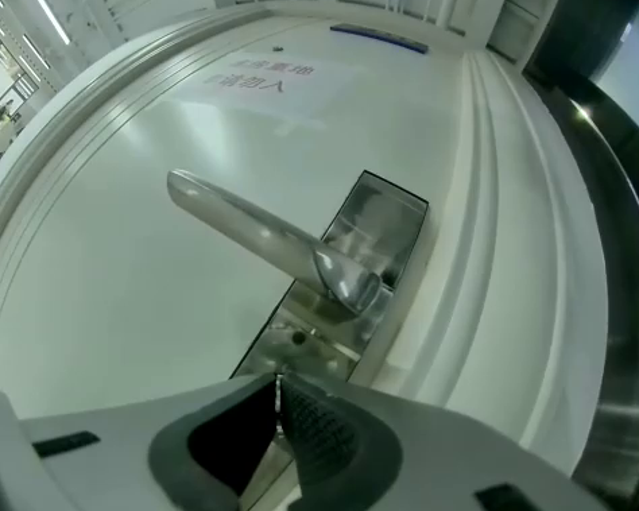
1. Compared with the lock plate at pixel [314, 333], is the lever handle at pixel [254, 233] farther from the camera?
nope
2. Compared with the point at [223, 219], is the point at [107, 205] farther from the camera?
yep
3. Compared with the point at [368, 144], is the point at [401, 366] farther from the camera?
nope
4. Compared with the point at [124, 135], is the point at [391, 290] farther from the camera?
nope
